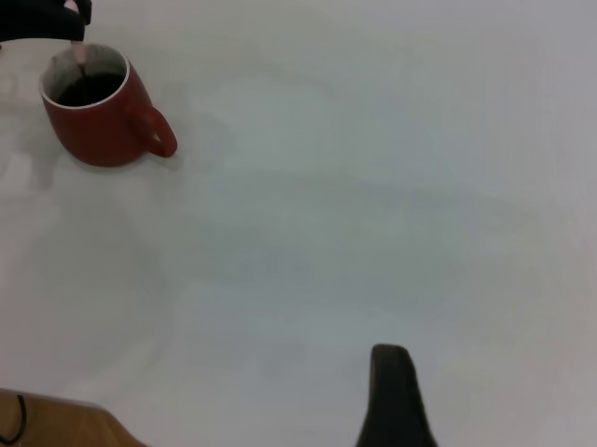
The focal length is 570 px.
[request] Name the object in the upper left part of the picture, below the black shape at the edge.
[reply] A dark red mug
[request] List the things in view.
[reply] Red mug, thin pinkish item, pale surface, black gripper-like parts, brown area in the corner
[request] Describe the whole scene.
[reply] A dark red mug with a handle stands near the upper left of a pale, mostly bare surface, with a thin pinkish item reaching into it. A black shape enters from the left edge by the mug, and a dark finger-like part pokes up from the bottom edge. A brown area shows in the lower left corner.
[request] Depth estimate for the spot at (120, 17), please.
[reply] 27.0 inches
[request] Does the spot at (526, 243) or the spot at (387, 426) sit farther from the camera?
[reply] The spot at (526, 243)
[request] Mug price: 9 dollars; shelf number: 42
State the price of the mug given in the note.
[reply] The mug's price is 9 dollars.
